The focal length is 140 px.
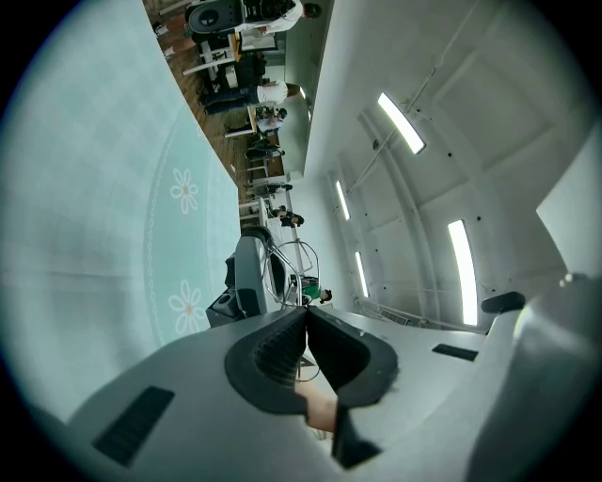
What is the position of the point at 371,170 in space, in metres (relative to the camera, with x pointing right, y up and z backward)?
(1.706, 1.718, -3.215)

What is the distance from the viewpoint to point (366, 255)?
3763 millimetres

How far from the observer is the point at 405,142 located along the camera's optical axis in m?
2.151

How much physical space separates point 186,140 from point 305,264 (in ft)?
13.393

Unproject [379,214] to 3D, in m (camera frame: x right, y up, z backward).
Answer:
(1.943, 0.623, -3.371)

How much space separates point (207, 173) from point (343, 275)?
435.8 cm

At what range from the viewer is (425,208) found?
2146mm

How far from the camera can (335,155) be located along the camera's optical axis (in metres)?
4.282

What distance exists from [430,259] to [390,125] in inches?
109.83

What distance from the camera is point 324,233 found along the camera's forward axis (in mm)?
4433

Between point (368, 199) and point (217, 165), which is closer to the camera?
point (217, 165)

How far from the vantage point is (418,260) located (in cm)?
229.2

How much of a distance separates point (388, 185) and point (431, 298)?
2572 mm

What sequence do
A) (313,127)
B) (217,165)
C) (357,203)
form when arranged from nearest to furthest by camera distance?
(217,165)
(313,127)
(357,203)

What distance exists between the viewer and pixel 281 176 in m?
4.499

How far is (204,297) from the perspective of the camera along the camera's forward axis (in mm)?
362

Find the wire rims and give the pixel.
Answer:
(289,268)

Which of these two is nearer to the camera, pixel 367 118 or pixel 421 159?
pixel 421 159
